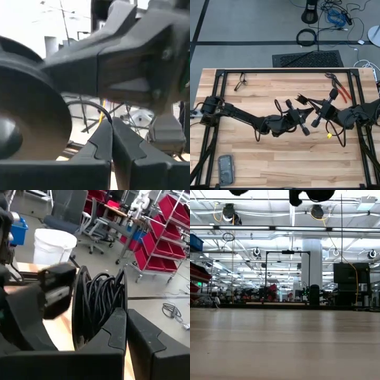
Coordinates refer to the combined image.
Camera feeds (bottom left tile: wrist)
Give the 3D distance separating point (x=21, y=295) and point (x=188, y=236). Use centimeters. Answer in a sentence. A string stretched from point (x=21, y=295) to point (x=188, y=236) would measure 394.7 centimeters.
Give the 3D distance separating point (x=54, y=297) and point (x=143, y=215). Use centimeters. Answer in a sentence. A string stretched from point (x=54, y=297) to point (x=143, y=215) would measure 353.7 centimeters.
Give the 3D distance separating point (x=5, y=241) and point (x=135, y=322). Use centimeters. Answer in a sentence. A string stretched from point (x=5, y=241) to point (x=135, y=322) would measure 9.7 centimeters.
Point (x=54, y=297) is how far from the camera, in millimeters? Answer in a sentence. Measured from the camera, point (x=54, y=297) is 161 millimeters away.
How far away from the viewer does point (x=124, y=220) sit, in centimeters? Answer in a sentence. The z-distance from the camera to point (x=124, y=220) is 385.4 centimeters.
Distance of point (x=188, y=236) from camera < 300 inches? Yes
